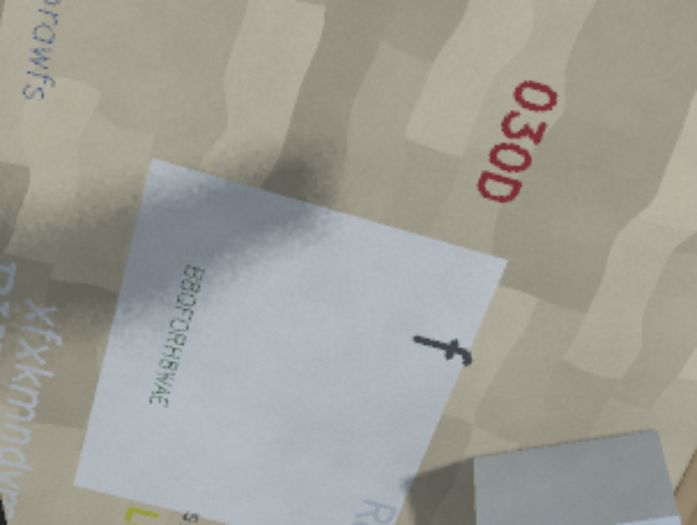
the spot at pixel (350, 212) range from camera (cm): 24.7
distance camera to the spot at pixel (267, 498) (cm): 29.2
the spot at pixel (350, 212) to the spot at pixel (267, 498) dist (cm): 8.5
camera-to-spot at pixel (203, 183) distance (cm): 24.5
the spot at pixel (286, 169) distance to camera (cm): 24.2
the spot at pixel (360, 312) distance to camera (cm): 26.1
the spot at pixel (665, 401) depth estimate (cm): 26.9
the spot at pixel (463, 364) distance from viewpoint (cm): 26.7
